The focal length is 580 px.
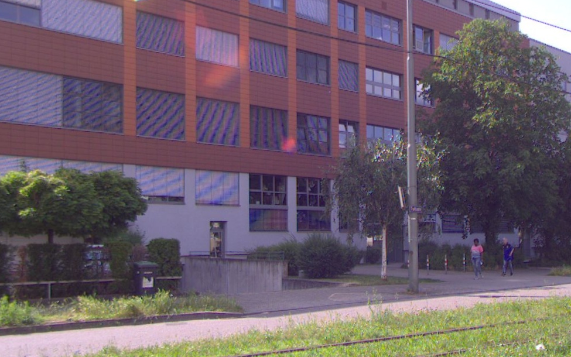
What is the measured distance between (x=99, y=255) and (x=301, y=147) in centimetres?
2428

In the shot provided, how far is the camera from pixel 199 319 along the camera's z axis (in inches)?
493

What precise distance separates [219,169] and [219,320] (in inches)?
988

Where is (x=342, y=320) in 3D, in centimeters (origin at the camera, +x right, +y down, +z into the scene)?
(97, 232, 964)

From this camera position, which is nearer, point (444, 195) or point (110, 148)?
point (444, 195)

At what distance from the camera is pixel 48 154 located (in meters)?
31.3

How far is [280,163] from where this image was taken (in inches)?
1524

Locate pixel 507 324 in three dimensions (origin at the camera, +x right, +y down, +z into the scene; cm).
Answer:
(359, 227, 887)

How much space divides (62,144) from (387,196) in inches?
727

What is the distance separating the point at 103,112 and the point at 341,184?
1715cm

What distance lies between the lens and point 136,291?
14.5m

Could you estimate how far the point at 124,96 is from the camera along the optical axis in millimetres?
33572

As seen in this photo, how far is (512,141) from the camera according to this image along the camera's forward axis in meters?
29.5

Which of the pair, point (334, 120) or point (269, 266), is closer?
point (269, 266)

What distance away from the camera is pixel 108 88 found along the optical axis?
33.3 meters

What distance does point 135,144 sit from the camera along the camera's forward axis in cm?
3361

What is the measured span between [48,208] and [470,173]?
20.6m

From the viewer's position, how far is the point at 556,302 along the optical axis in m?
11.4

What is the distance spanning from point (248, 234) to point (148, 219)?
6.38 metres

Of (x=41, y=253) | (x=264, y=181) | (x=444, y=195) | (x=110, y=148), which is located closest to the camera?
(x=41, y=253)

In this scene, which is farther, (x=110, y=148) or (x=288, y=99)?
(x=288, y=99)

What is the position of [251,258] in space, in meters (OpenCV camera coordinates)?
(-1.55, 3.66, 27.39)

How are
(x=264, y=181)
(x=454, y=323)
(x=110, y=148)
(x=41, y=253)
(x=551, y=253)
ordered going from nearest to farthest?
(x=454, y=323) → (x=41, y=253) → (x=110, y=148) → (x=551, y=253) → (x=264, y=181)
